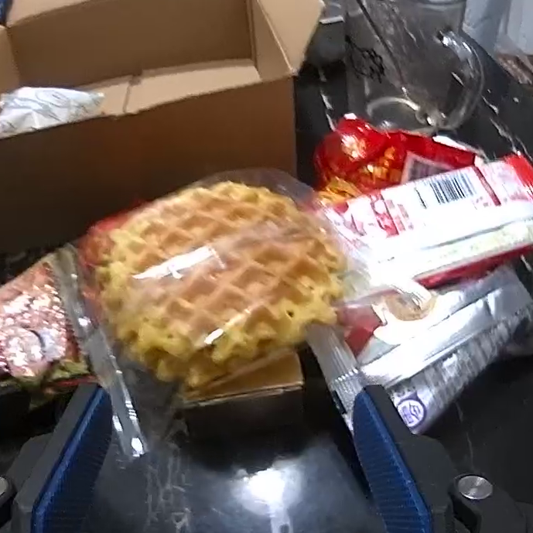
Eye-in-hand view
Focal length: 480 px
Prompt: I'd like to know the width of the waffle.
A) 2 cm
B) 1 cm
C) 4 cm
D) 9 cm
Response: D

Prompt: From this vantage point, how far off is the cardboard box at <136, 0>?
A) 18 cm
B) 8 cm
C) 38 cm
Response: C

